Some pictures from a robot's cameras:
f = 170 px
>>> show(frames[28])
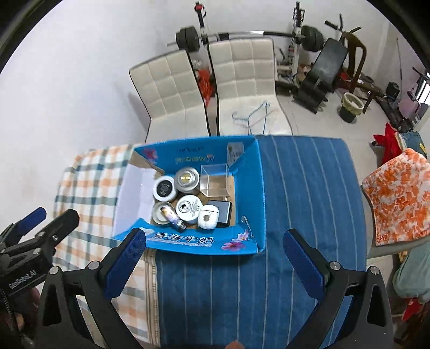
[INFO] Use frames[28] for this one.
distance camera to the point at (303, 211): 385 millimeters.
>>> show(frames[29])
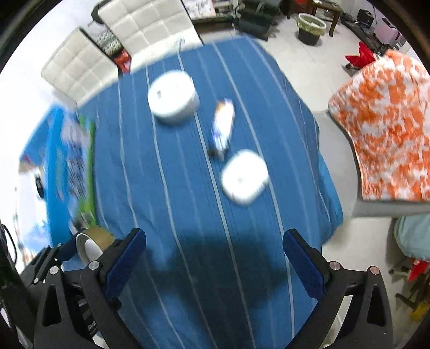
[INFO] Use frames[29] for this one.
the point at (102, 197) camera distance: 247 millimeters.
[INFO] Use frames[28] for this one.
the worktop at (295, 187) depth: 413 millimeters.
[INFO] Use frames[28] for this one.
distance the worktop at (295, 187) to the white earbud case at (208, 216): 248 millimeters.
